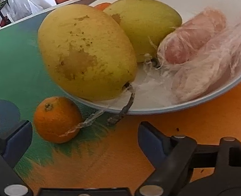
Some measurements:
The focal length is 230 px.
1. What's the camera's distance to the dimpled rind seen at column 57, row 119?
Its depth is about 6.6 inches.
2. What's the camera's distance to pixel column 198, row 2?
Its depth is about 9.0 inches.
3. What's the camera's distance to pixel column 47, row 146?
Its depth is about 7.4 inches.
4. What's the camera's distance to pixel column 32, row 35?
Its depth is about 13.6 inches.
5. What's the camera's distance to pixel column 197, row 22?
Its depth is about 7.1 inches.
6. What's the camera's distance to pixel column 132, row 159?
Its depth is about 6.4 inches.
